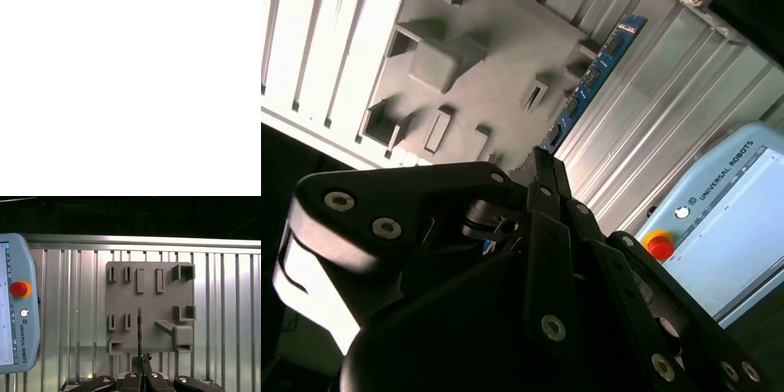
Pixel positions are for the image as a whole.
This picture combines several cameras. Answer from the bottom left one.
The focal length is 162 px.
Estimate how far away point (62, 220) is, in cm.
114.3
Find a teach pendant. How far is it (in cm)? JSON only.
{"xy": [16, 301], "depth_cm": 33.3}
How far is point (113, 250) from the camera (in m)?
0.39
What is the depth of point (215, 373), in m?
0.40
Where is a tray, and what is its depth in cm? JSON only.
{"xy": [163, 306], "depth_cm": 38.4}
